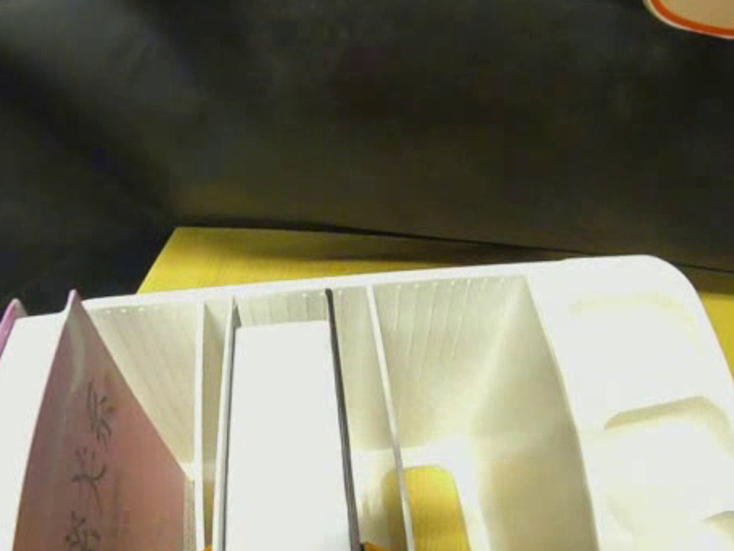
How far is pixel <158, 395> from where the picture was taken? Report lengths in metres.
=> 0.262
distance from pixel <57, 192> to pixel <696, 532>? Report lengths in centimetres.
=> 55.8
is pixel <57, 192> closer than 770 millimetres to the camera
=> yes
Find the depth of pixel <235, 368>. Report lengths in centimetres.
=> 15.5
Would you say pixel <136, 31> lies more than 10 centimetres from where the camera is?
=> yes
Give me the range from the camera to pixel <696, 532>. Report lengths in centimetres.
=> 16.9
